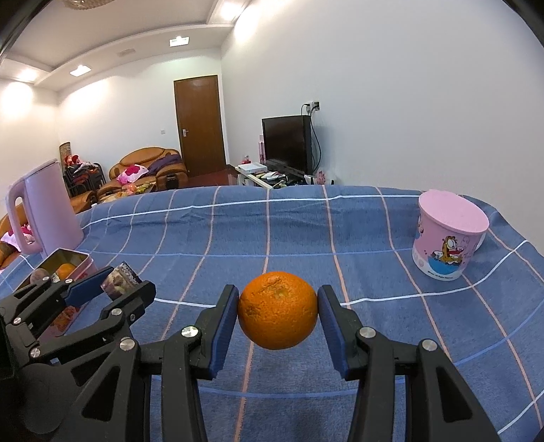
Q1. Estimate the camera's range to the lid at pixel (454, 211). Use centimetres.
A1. Around 18.8 cm.

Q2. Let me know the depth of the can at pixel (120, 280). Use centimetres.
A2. Around 12.5 cm.

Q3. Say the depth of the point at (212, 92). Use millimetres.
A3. Around 3629 mm.

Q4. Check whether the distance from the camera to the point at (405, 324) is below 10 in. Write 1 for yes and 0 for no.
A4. 1

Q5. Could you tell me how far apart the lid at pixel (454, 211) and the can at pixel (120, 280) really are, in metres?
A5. Around 0.333 m.

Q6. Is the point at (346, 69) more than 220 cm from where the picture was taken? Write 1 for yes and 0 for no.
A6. 0

